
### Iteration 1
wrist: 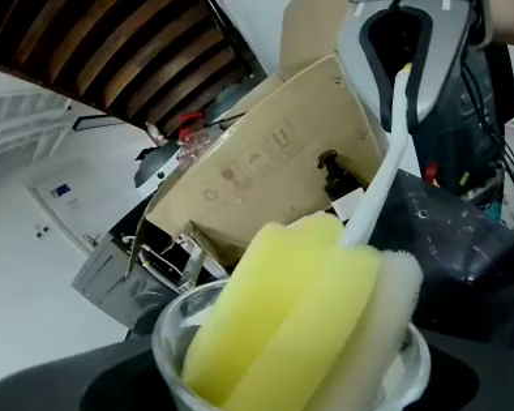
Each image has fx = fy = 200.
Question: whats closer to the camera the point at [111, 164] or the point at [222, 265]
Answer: point at [222, 265]


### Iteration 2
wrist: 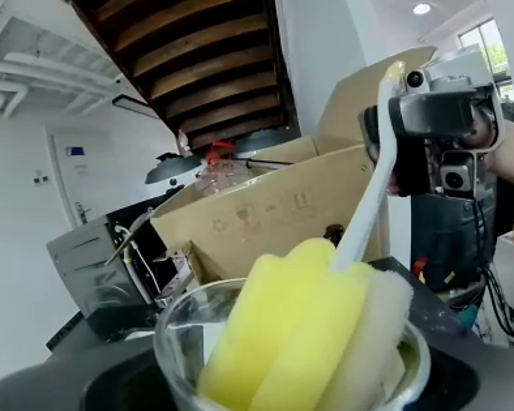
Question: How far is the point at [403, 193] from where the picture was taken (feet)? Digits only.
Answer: 0.5

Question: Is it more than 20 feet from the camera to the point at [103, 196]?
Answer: no

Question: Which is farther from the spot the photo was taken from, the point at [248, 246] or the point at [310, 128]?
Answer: point at [310, 128]

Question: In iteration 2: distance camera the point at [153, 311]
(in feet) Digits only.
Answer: 1.6


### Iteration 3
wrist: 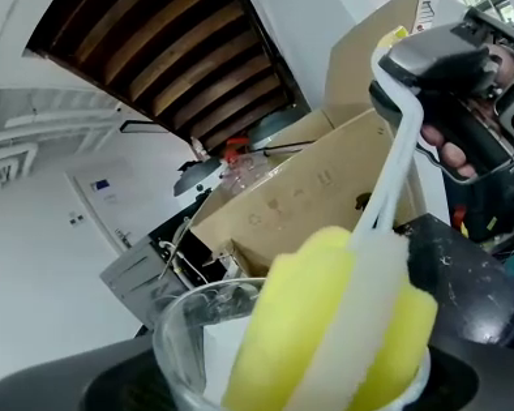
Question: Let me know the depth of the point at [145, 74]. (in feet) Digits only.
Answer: 4.7

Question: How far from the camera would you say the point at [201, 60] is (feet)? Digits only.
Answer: 5.1

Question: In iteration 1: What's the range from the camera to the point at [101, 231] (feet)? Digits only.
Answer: 7.2

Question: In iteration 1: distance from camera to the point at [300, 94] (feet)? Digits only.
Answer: 1.0

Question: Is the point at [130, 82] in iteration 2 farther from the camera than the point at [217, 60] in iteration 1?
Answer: no

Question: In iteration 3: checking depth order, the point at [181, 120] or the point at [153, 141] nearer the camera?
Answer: point at [181, 120]

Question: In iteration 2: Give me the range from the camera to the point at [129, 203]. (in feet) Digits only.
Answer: 8.9

